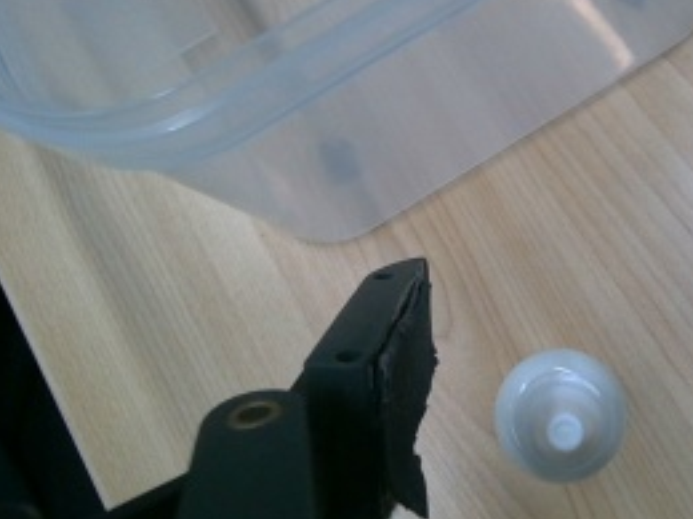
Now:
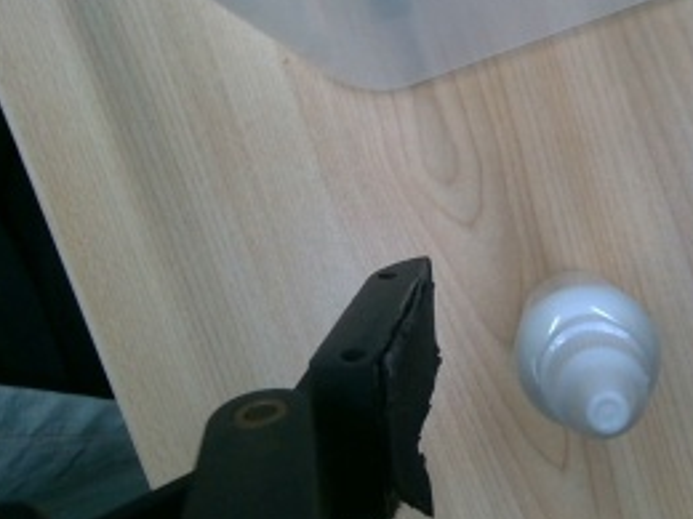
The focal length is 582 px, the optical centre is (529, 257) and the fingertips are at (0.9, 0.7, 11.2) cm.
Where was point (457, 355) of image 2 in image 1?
[456, 456]
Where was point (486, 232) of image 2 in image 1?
[460, 339]
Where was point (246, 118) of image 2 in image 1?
[235, 289]
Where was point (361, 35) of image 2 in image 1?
[322, 199]
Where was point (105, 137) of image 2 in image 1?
[113, 331]
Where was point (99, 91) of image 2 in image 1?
[107, 296]
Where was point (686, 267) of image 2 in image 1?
[643, 329]
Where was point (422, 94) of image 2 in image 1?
[382, 235]
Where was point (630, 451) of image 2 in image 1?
[639, 513]
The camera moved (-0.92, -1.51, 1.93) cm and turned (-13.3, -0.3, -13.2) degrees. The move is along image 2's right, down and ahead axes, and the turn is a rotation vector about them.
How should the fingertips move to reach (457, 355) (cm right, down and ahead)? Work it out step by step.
Same point in image 1: (456, 456)
Lens distortion: small
Corrected for the turn = (456, 456) rotated by (13.3, 0.3, 13.2) degrees = (436, 295)
Shift in y = 295 - 355 = -60 px
Pixels from centre = 295 - 257 = 38 px
Depth = (focal length * move down - pixels from centre * move ahead) / shift = (582 * (-1.51) - 38 * 1.93) / (-60) = (-878.82 - 73.34) / (-60) = -952.16 / (-60) = 15.9 cm
Right of the camera = (x - centre x) * depth / focal length = (457 - 529) * 15.9 / 582 = -2.0 cm
Down from the camera = (y - centre y) * depth / focal length = (355 - 257) * 15.9 / 582 = 2.7 cm
Offset = (right, down, depth) - fingertips = (-2.0, 2.7, 15.9) - (0.9, 0.7, 11.2) = (-2.9, 2.0, 4.7) cm
Between the fingers? no
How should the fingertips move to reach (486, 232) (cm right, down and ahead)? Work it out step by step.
Same point in image 1: (460, 339)
Lens distortion: small
Corrected for the turn = (460, 339) rotated by (13.3, 0.3, 13.2) degrees = (462, 187)
Shift in y = 187 - 232 = -45 px
Pixels from centre = 187 - 257 = -70 px
Depth = (focal length * move down - pixels from centre * move ahead) / shift = (582 * (-1.51) - (-70) * 1.93) / (-45) = (-878.82 - (-135.1)) / (-45) = -743.72 / (-45) = 16.5 cm
Right of the camera = (x - centre x) * depth / focal length = (486 - 529) * 16.5 / 582 = -1.2 cm
Down from the camera = (y - centre y) * depth / focal length = (232 - 257) * 16.5 / 582 = -0.7 cm
Offset = (right, down, depth) - fingertips = (-1.2, -0.7, 16.5) - (0.9, 0.7, 11.2) = (-2.1, -1.4, 5.3) cm
Between the fingers? no
